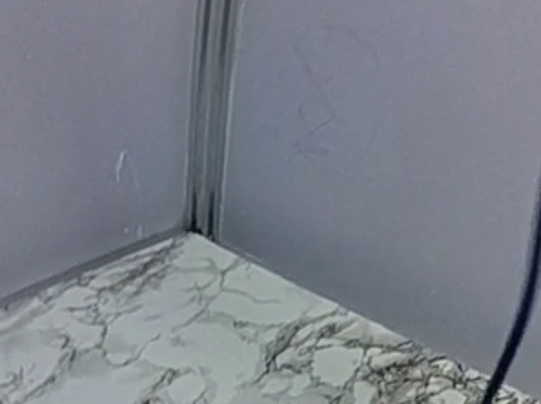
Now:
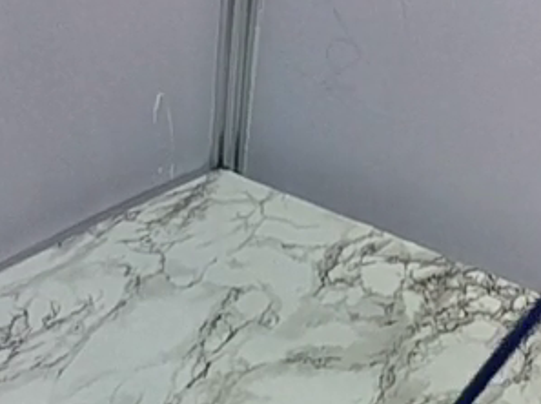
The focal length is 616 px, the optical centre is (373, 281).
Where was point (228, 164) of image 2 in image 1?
[201, 227]
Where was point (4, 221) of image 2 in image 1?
out of view
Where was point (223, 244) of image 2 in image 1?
[171, 318]
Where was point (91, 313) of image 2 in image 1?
[19, 388]
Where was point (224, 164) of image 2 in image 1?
[197, 226]
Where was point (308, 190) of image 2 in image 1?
[281, 257]
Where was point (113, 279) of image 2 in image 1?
[49, 351]
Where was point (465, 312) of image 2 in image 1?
out of view
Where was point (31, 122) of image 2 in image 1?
out of view
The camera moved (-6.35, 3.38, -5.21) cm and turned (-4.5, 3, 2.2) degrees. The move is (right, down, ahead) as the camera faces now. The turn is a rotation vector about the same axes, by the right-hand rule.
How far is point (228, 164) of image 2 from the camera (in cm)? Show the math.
Same point in image 1: (201, 227)
Lens distortion: too large to triangulate
Depth ~ 74.2 cm
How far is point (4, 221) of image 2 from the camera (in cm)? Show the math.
Same point in image 1: out of view, so can't triangulate
Depth ~ 48.9 cm
